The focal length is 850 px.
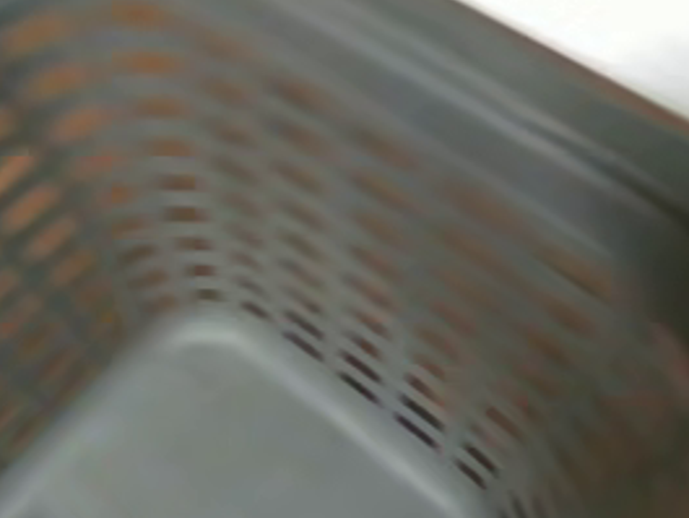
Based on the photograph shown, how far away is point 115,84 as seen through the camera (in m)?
0.31

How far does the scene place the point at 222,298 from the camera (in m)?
0.44

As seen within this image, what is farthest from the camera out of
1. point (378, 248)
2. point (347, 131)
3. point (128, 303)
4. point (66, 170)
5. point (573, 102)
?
point (128, 303)

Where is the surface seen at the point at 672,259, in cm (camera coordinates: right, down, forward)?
(7.9, 0.0, 21.3)

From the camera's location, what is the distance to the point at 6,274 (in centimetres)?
33.6

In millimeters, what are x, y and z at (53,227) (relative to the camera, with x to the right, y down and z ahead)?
(-121, -13, 343)

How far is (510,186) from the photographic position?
0.23 metres

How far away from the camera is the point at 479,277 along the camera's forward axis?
276mm

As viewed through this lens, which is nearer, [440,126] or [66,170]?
[440,126]

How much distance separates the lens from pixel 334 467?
0.42 meters

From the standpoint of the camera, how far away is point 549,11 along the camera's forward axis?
1.881ft

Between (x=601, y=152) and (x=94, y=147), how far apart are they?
20.3cm

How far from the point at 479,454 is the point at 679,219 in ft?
0.64

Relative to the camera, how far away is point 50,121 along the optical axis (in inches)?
12.11

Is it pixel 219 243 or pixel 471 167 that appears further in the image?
pixel 219 243

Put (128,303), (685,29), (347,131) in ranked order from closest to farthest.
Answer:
(347,131)
(128,303)
(685,29)

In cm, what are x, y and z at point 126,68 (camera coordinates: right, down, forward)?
(-7.9, -6.8, 30.0)

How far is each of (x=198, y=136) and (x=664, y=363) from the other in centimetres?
18.2

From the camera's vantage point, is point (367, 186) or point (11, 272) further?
point (11, 272)

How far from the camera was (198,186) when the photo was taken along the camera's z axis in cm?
35.1

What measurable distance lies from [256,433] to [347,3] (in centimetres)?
25.5

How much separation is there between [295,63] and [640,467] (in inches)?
6.47

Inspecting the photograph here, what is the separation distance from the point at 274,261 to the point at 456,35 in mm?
166
